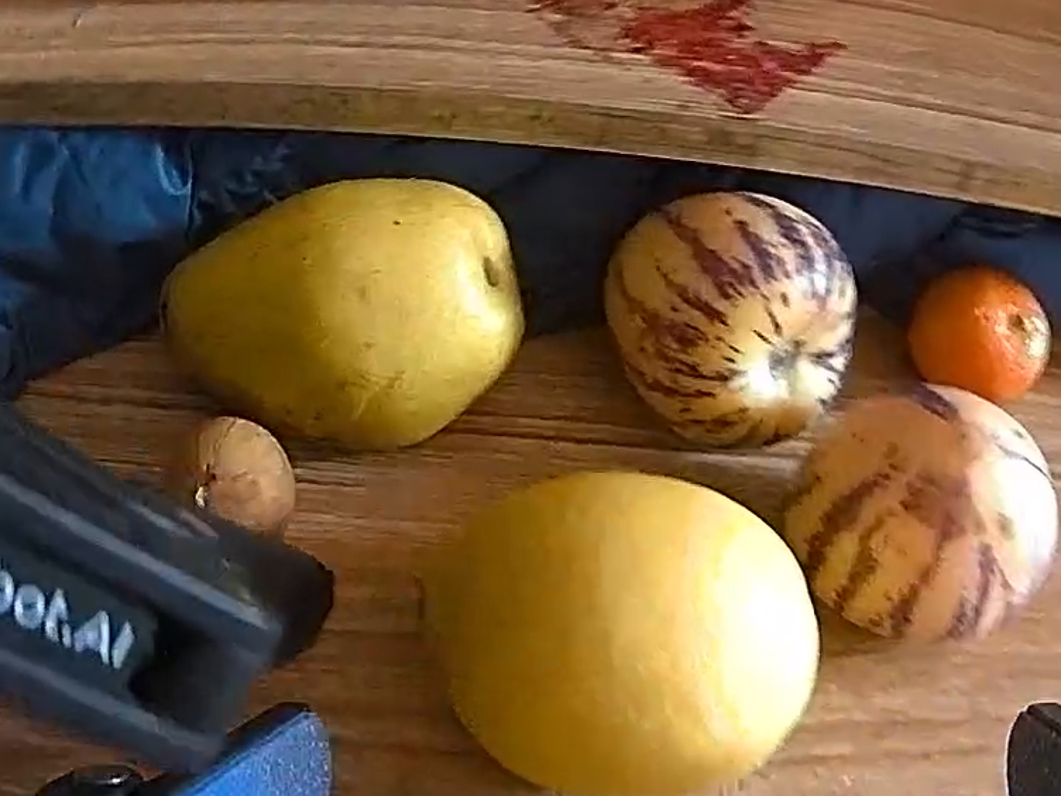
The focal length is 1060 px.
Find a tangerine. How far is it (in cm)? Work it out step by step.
Location: (978, 335)
Edges: (913, 310), (1050, 354)
Size in the image = sqrt((1050 - 913)**2 + (354 - 310)**2) = 144 px
Actual size ~ 3.4 cm
Depth = focal length * actual size / size in the image = 1060 * 3.4 / 144 = 25.0 cm
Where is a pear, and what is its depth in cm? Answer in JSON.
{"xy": [354, 314], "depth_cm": 18.1}
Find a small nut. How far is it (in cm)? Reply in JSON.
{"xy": [244, 473], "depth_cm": 18.2}
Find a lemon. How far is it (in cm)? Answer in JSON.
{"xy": [625, 631], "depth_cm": 15.0}
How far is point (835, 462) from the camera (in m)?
0.190
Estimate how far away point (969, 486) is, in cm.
18.0
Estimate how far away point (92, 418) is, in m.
0.209
